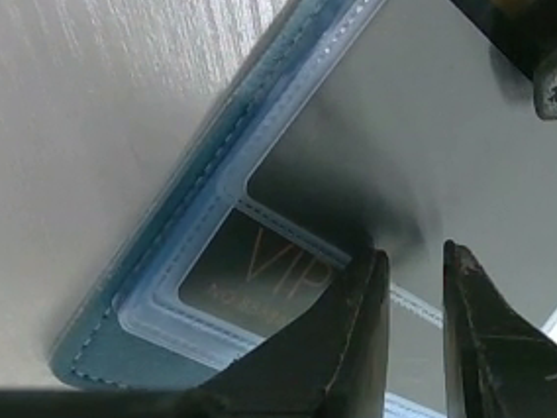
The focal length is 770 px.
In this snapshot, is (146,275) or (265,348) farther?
(146,275)

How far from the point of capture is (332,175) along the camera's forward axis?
140 millimetres

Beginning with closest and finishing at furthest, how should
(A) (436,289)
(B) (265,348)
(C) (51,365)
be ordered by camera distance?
(B) (265,348)
(C) (51,365)
(A) (436,289)

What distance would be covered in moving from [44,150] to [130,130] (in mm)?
13

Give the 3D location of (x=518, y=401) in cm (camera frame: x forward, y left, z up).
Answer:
(7.3, -2.3, -1.9)

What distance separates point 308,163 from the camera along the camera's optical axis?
0.450 feet

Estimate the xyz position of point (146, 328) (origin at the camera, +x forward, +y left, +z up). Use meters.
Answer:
(0.140, 0.022, -0.021)

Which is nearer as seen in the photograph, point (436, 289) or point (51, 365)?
point (51, 365)

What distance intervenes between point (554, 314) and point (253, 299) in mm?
79

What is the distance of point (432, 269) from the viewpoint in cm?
15.8

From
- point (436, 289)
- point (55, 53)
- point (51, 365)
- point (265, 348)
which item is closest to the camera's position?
point (265, 348)

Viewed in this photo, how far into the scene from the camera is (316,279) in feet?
0.487

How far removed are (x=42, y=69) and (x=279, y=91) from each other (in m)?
0.037

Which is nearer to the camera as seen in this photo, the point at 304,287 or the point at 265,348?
the point at 265,348

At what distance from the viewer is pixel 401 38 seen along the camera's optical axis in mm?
134

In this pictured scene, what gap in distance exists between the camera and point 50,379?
142 millimetres

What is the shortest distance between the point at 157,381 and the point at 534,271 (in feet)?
0.278

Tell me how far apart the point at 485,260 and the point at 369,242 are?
3.1cm

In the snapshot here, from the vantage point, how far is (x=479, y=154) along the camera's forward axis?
150 mm

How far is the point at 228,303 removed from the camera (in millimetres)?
143

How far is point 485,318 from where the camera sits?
10.1cm

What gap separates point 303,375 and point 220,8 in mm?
66

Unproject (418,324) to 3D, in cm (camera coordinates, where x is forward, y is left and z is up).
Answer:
(16.4, -3.0, -2.5)
